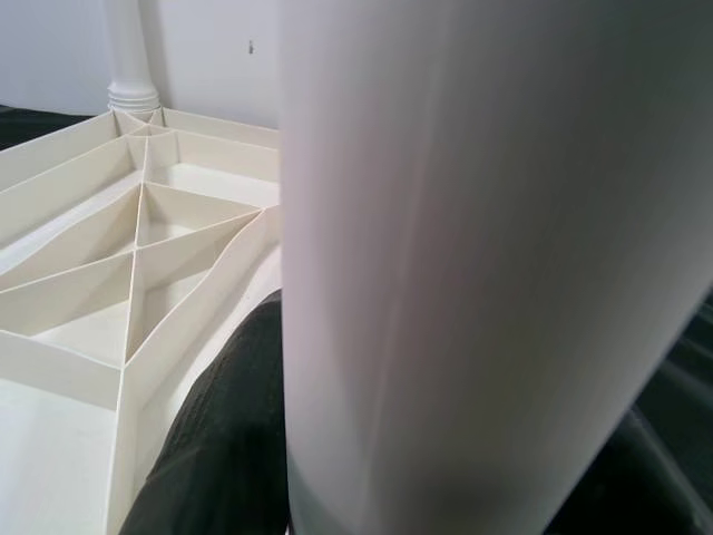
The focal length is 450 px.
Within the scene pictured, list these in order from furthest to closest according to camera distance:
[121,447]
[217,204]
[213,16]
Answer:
[213,16] > [217,204] > [121,447]

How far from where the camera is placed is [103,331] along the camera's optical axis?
0.732 feet

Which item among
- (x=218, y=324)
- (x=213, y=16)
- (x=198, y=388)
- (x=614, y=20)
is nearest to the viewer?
(x=614, y=20)

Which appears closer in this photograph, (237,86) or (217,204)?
(217,204)

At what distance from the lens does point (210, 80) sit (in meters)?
0.436

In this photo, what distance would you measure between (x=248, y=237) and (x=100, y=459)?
0.152 meters

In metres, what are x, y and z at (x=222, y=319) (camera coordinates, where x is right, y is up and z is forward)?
(-0.071, -0.031, 0.243)

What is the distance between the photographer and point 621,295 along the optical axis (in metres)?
0.046

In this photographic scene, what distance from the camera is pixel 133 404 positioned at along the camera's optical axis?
0.186m

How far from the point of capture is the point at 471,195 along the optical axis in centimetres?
4.4

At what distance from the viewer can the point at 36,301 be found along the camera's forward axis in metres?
0.226

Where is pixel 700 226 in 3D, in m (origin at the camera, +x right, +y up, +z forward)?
(0.034, 0.003, 0.043)

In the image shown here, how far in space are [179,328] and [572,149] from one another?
0.714 feet

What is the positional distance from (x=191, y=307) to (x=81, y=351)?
5.2 centimetres

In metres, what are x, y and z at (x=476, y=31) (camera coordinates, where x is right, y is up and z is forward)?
(0.011, 0.020, 0.038)

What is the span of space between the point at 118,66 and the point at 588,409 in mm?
474

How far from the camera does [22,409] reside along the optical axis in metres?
0.185

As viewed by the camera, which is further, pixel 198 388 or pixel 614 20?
pixel 198 388

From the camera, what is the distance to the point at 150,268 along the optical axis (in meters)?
0.259

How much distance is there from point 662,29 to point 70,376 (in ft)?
0.739

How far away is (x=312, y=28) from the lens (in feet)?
0.154

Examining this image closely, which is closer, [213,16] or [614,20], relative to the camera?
[614,20]

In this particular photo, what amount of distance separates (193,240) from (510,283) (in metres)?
0.261
